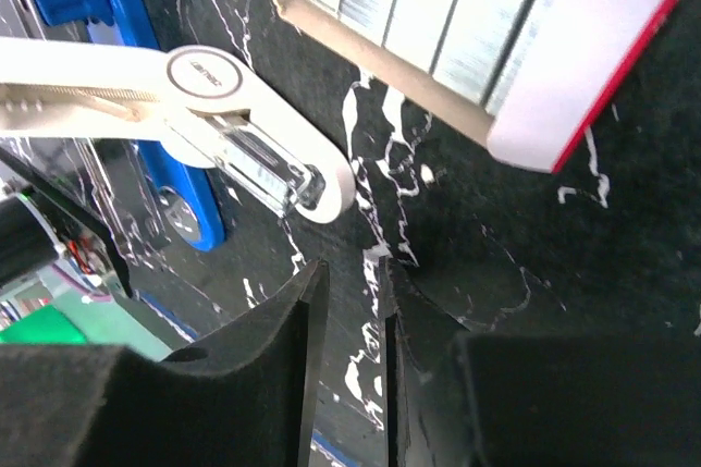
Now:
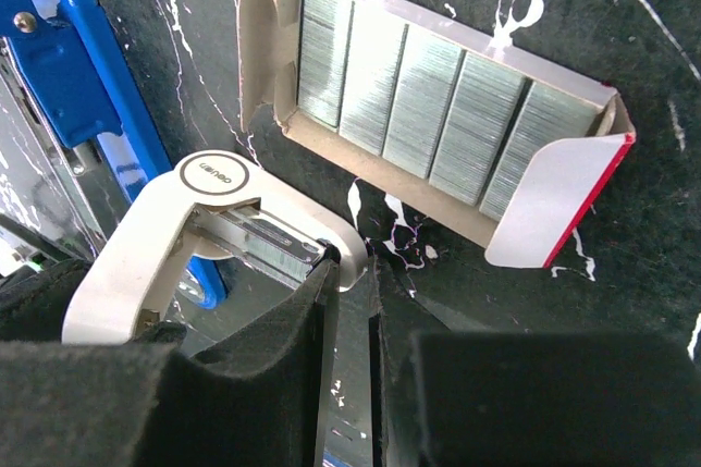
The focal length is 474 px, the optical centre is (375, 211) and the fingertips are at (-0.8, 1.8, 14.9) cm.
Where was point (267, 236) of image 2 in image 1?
[252, 152]
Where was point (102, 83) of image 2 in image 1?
out of view
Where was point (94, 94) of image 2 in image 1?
out of view
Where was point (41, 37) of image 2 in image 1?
out of view
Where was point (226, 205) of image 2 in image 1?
[214, 112]
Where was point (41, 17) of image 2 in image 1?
out of view
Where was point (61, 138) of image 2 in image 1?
[42, 12]
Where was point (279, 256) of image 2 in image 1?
[263, 174]
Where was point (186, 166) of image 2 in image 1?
[175, 60]
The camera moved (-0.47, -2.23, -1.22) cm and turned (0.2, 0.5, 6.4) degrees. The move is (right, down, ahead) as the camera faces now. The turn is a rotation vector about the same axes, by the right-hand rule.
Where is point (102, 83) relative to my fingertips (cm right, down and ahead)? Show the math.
Match in image 1: out of view, so can't triangulate
Depth ≈ 16.5 cm
Right of the camera = (x − centre x) × depth ÷ focal length = (102 − 375) × 16.5 ÷ 474 = -9.5 cm
Down from the camera = (y − centre y) × depth ÷ focal length = (83 − 211) × 16.5 ÷ 474 = -4.5 cm
From the fingertips = (right, down, depth) − fingertips = (-9.5, -4.5, 16.5) − (-0.8, 1.8, 14.9) = (-8.7, -6.3, 1.6) cm
Between the fingers? no
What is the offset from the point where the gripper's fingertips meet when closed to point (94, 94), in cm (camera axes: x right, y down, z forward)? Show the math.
Match in image 1: out of view, so can't triangulate
Depth ≈ 16.4 cm
Right of the camera ≈ -9.9 cm
Down from the camera ≈ -4.1 cm
From the fingertips = (right, down, depth) − fingertips = (-9.9, -4.1, 16.4) − (-0.8, 1.8, 14.9) = (-9.1, -5.9, 1.5) cm
Between the fingers? no
